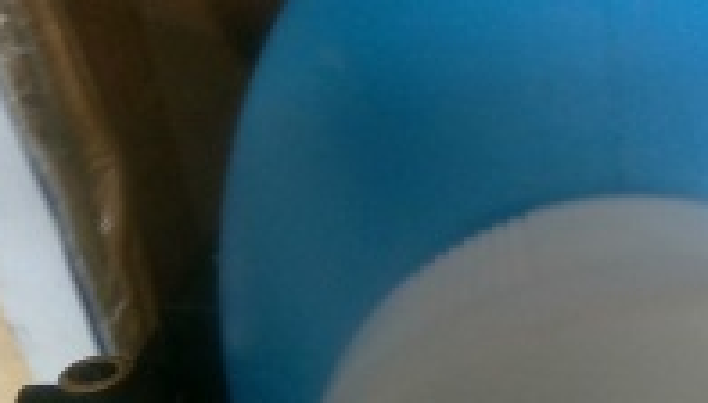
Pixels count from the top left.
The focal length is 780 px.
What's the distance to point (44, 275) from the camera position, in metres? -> That's 0.273 metres.
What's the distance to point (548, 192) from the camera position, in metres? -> That's 0.079 metres.
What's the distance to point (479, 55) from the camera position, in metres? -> That's 0.081 metres.
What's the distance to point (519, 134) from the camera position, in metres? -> That's 0.080 metres.
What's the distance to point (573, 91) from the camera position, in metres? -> That's 0.079 metres.
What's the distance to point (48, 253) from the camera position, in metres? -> That's 0.269 metres.
